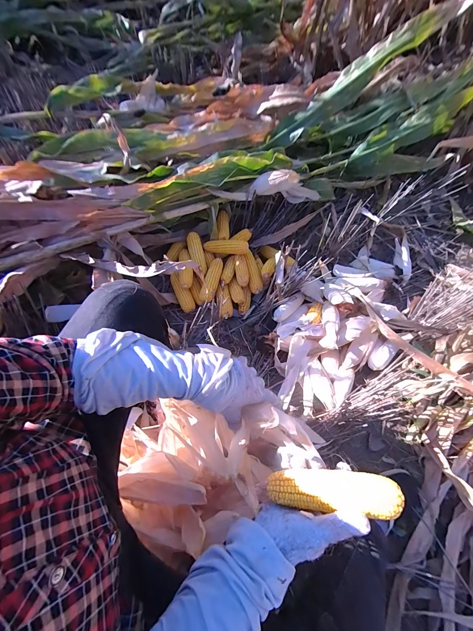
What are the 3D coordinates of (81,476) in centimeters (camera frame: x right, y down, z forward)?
(-17.9, 18.9, 29.2)

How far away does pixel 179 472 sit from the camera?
56.0cm

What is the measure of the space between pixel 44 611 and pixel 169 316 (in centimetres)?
76.7

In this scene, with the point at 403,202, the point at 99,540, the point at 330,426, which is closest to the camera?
the point at 99,540

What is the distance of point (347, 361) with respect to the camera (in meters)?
0.834

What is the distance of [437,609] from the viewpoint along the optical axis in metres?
0.444

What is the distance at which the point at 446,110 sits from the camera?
3.504 feet

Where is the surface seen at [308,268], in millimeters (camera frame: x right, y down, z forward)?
(250, -152, 868)

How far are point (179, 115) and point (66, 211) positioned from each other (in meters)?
0.669

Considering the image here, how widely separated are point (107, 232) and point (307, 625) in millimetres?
959

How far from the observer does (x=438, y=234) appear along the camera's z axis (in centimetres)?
117.2

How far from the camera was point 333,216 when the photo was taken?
1056 mm

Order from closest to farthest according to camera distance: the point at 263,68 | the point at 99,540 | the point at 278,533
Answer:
the point at 99,540 → the point at 278,533 → the point at 263,68

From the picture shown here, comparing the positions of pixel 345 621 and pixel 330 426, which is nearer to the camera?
pixel 345 621

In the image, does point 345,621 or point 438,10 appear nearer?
point 345,621

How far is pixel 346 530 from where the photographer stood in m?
0.280

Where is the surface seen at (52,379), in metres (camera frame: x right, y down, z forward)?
(-0.216, 0.079, 0.307)

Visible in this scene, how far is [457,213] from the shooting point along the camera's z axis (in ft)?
4.023

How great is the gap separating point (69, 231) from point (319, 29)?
1.593m

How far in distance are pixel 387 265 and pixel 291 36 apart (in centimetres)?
139.9

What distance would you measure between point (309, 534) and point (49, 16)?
2692 mm

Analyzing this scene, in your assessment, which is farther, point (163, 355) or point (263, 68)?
point (263, 68)

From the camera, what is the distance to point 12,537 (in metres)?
0.206
